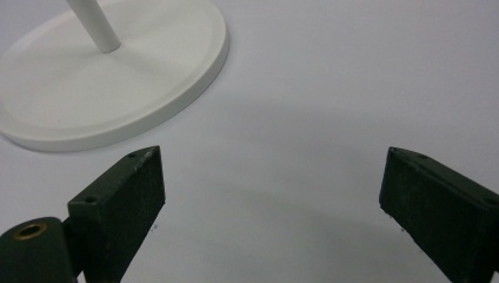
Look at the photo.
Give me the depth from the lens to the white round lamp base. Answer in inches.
7.5 inches
